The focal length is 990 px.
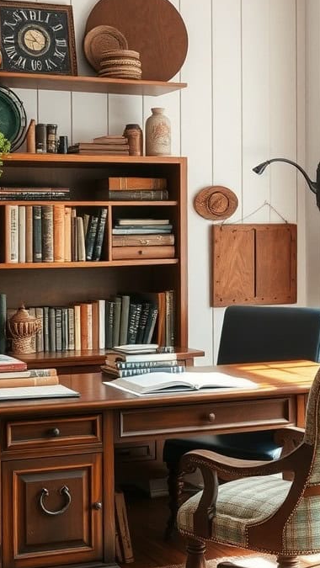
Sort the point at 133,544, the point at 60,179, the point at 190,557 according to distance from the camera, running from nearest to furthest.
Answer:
the point at 190,557 < the point at 133,544 < the point at 60,179

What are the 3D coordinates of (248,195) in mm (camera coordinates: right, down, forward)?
(478, -475, 5297)

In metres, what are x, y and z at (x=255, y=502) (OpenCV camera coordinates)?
(0.30, 0.68, 3.09)

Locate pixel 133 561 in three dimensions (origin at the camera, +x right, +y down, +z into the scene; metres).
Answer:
(-0.10, 1.09, 3.89)

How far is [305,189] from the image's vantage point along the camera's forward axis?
5.42 meters

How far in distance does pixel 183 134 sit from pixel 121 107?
36 cm

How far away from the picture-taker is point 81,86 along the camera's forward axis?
479 cm

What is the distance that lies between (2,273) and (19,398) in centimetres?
152

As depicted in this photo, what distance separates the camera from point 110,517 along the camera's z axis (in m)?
3.51

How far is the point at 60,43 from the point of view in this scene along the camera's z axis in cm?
480

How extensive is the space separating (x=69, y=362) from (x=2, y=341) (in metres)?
0.34

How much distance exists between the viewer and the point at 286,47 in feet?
17.6

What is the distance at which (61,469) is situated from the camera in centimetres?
345

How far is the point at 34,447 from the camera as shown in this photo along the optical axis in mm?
3404

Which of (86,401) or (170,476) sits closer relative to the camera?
(86,401)

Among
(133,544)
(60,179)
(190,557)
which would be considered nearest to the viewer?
(190,557)

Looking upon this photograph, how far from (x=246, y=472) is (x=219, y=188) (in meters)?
2.39

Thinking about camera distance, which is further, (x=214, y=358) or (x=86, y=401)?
(x=214, y=358)

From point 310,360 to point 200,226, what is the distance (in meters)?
1.19

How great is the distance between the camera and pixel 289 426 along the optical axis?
146 inches

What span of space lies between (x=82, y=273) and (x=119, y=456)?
925mm

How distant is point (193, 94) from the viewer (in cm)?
516

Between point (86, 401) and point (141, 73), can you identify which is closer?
point (86, 401)
